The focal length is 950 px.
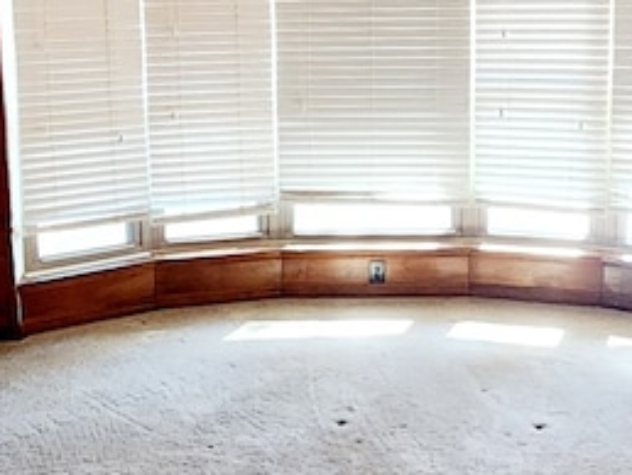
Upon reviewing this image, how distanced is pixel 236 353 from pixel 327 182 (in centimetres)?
106

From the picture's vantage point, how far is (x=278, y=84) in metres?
4.58

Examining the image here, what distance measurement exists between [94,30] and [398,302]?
6.34 feet

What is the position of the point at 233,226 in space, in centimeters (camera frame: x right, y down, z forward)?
(-42, -6, 479)

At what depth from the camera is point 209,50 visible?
446 centimetres

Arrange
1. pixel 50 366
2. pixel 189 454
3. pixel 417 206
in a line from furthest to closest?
pixel 417 206 > pixel 50 366 > pixel 189 454

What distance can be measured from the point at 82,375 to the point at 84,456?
0.68 metres

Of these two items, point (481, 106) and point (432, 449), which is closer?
point (432, 449)

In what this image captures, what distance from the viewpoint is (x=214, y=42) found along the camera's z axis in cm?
446

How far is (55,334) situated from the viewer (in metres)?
4.36

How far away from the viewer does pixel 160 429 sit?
3.46 metres

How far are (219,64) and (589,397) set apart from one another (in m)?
2.21

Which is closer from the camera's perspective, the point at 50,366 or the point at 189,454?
the point at 189,454

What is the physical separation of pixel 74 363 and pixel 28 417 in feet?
1.60

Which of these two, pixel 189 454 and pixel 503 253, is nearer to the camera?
pixel 189 454

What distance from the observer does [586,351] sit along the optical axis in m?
4.07

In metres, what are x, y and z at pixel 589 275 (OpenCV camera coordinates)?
(1.27, 0.16, 4.53)

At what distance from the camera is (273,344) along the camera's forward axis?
165 inches

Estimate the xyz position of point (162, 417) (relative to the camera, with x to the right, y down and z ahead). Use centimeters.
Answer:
(-56, 64, 355)

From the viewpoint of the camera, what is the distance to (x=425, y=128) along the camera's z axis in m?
4.61

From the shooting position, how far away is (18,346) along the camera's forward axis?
4226mm

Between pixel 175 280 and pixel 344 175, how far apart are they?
0.97 metres

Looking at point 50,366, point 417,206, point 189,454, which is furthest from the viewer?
point 417,206
